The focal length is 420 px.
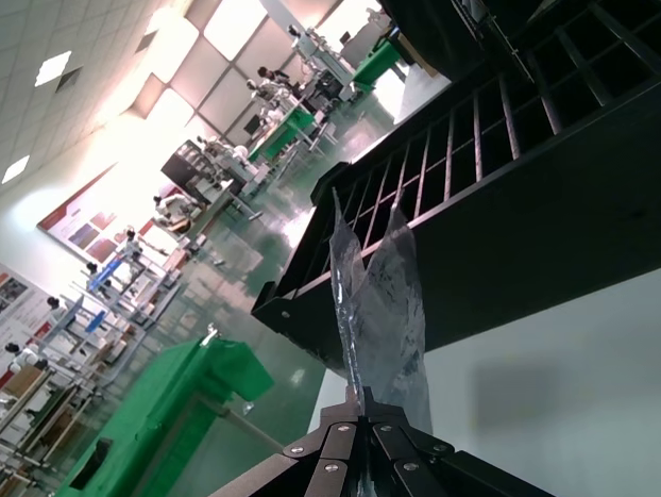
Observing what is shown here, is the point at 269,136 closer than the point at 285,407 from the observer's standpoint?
No

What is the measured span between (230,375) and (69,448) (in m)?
5.684

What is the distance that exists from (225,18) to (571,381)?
879.4cm

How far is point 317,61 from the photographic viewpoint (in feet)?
22.202

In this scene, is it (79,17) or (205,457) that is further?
(79,17)

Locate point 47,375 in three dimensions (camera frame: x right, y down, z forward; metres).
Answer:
(-4.191, 1.872, 6.108)

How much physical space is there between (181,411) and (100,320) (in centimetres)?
666.2

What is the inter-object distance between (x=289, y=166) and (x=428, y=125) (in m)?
7.069

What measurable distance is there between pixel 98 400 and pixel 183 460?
5.722 m

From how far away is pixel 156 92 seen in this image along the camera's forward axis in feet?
26.131

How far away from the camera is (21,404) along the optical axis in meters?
5.830

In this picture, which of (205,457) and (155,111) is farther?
(155,111)

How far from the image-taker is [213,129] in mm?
8253

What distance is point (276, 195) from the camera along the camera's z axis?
21.719 feet

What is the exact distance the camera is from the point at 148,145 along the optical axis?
7940 mm

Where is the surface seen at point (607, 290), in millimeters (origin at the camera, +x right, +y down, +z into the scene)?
(248, 37, 371)

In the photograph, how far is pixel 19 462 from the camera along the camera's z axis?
18.235 feet

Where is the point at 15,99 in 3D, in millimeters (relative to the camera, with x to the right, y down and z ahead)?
(-4221, -1994, 5495)

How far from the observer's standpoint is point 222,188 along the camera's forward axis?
5.944 metres

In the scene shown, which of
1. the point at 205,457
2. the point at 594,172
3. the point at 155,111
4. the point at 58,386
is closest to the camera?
the point at 594,172

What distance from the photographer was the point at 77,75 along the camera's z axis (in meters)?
6.289

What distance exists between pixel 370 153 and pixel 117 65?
7.934 meters

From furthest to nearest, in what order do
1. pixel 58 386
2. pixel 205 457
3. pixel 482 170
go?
pixel 58 386
pixel 205 457
pixel 482 170
